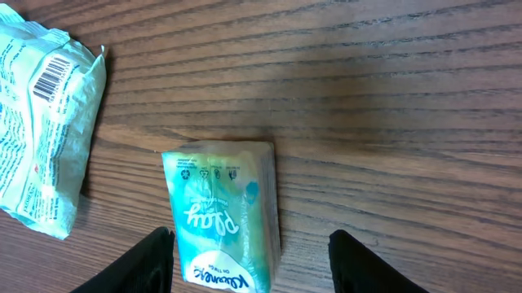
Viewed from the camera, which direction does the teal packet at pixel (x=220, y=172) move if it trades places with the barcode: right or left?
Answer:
left
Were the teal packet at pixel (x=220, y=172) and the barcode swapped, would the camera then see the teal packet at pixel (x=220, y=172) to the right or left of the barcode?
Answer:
left
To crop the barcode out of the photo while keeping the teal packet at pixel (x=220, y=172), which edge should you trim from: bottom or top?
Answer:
top
